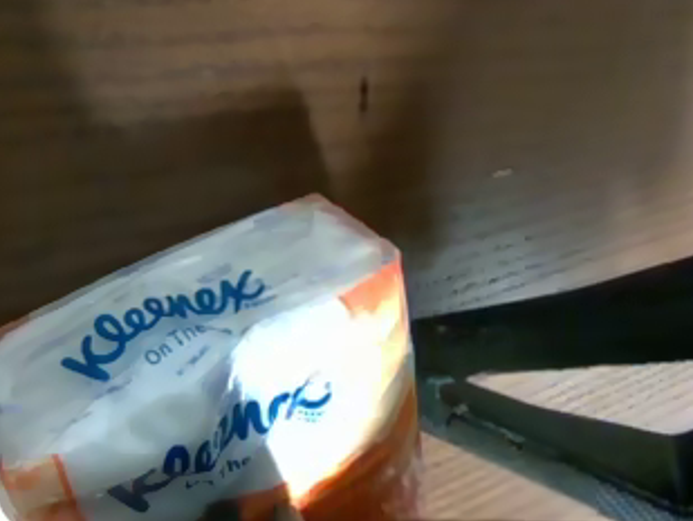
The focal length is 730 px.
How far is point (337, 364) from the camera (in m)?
0.088
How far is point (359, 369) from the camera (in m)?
0.090
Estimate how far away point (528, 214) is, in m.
0.140
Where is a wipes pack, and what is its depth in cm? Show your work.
Position in the image: (200, 385)
Endpoints: (10, 514), (407, 326)
Apparent span = √((407 − 10)² + (514 − 326)²) = 439 px
True span ≈ 5.2 cm
Depth = focal length × true span / apparent span = 730 × 5.2 / 439 = 8.6 cm
